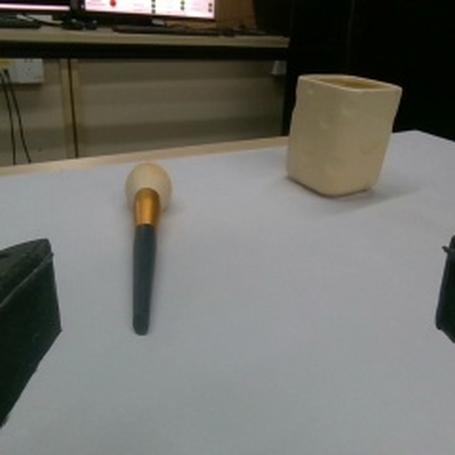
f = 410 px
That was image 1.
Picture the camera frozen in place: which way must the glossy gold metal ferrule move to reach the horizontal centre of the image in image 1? right
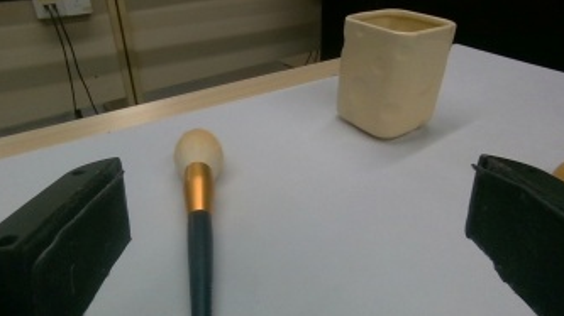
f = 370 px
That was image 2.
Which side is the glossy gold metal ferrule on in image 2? left
